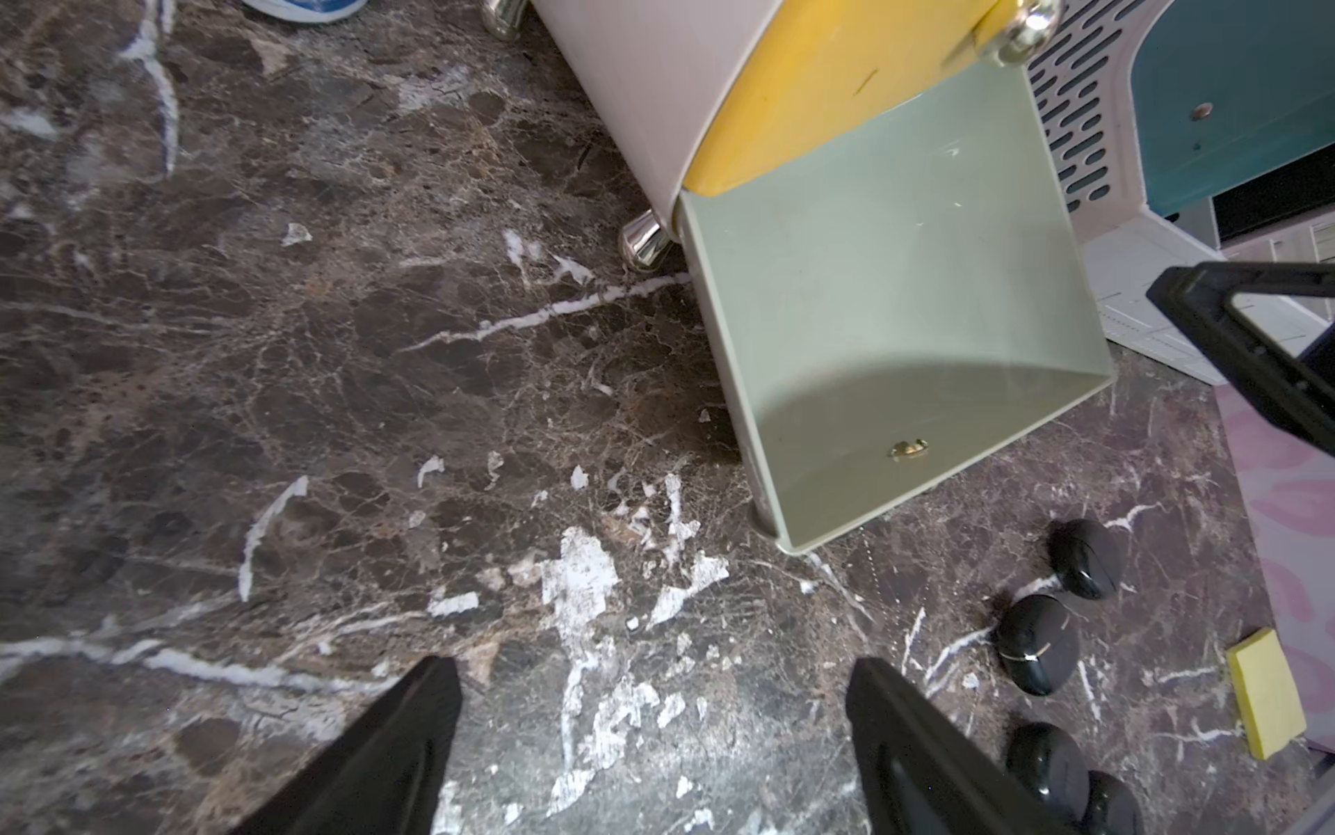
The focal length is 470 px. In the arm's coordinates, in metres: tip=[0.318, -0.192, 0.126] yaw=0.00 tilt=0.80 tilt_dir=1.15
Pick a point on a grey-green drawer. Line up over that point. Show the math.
Grey-green drawer: pixel (888, 289)
Spot straight below the gripper: (548, 608)
Error right in the image ~ 0.154 m
Error up in the image ~ 0.142 m
Image right, in the arm's axes = (cos(yaw), sin(yaw)) = (cos(0.00), sin(0.00)) = (1.000, 0.000)
Image up, in the arm's axes = (-sin(yaw), cos(yaw)) = (0.000, 1.000)
Move = error right * image right + error up * image up = 0.154 * (1.000, 0.000) + 0.142 * (0.000, 1.000) = (0.154, 0.142) m
Target = tip + move = (0.318, -0.192) + (0.154, 0.142) = (0.472, -0.050) m
Length of the move = sqrt(0.154**2 + 0.142**2) = 0.209 m
Lined up to begin with (within 0.02 m)? 0.209 >= 0.02, so no
